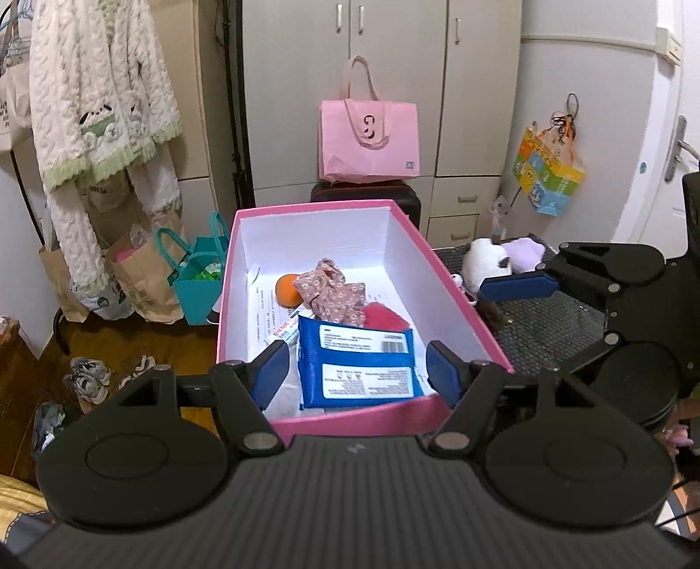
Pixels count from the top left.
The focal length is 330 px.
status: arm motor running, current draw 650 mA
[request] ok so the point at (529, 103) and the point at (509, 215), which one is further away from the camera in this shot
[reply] The point at (509, 215)
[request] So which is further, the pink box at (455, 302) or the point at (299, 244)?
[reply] The point at (299, 244)
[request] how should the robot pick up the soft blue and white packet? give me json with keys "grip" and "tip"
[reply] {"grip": "gentle pinch across the sides", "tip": "don't squeeze hard, since the packaging looks soft, and lift it straight up"}
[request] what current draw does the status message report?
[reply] it reports a current draw of 650 mA.
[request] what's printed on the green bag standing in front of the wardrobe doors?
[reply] the bag in front of the wardrobe doors is actually pink, not green, and it has a dark curly logo on it.
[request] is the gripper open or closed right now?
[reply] the gripper looks open, with a gap between its two fingers.
